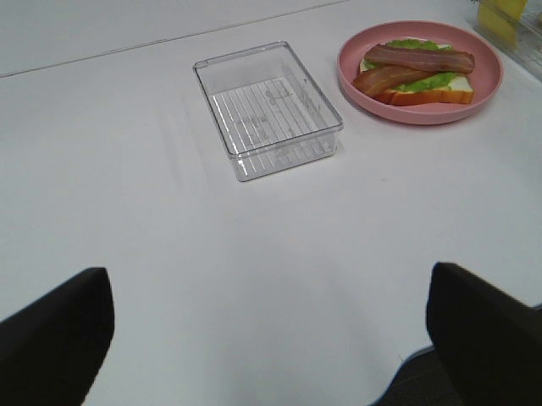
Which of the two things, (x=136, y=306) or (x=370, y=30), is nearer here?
(x=136, y=306)

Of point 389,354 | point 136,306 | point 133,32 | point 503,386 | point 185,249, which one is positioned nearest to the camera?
point 503,386

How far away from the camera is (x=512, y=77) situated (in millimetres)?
573

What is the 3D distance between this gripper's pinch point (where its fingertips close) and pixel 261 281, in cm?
27.9

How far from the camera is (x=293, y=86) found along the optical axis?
1.904 feet

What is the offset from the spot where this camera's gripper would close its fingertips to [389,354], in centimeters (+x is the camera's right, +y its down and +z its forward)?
(9.8, 10.8, 22.3)

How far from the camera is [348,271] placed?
395mm

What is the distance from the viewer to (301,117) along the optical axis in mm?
544

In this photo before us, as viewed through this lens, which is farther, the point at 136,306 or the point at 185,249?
the point at 185,249

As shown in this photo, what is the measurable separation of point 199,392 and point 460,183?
33.4 cm

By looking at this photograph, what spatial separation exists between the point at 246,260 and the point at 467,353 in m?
0.317

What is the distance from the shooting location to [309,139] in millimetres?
457

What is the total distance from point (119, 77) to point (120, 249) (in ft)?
1.003

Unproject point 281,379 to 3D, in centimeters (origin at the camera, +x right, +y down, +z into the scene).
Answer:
(1.0, 15.6, 33.6)

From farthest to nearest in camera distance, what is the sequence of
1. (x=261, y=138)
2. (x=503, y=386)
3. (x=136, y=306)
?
1. (x=261, y=138)
2. (x=136, y=306)
3. (x=503, y=386)

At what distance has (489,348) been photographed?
9.3 cm

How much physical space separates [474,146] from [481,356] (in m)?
0.448

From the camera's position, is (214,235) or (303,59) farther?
(303,59)

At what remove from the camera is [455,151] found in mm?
488

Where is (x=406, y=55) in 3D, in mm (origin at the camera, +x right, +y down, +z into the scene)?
(178, -167, 543)

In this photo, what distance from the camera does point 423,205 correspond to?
1.446ft

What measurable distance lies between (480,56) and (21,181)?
60.4 centimetres

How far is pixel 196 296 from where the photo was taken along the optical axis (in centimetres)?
38.6

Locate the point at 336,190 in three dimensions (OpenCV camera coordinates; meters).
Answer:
(0.074, 0.007, 0.460)

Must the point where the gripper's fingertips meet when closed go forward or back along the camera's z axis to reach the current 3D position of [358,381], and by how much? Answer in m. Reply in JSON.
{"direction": "forward", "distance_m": 0.211}

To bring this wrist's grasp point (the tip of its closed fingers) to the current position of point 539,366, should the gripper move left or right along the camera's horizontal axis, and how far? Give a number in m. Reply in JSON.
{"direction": "right", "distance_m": 0.049}

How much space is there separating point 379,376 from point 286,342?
0.255 ft
